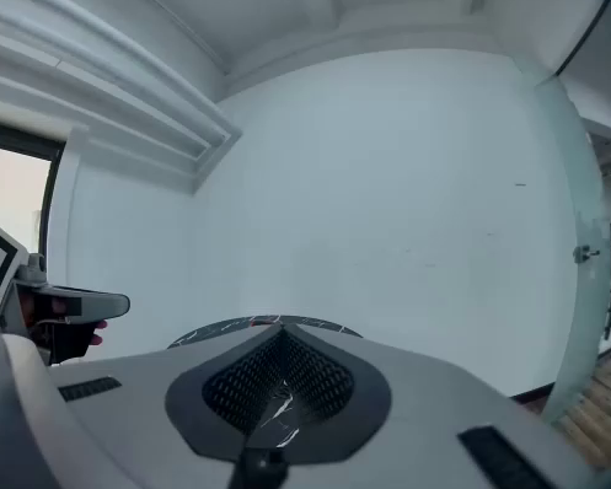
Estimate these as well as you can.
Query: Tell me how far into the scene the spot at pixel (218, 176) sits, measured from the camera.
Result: about 124.5 centimeters
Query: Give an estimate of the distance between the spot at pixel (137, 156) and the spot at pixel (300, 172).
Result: about 108.0 centimeters
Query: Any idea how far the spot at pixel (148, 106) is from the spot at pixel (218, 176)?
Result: about 69.1 centimeters
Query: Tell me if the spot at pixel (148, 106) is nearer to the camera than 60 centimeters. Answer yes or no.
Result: no
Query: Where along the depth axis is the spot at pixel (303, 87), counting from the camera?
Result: about 105.9 centimeters
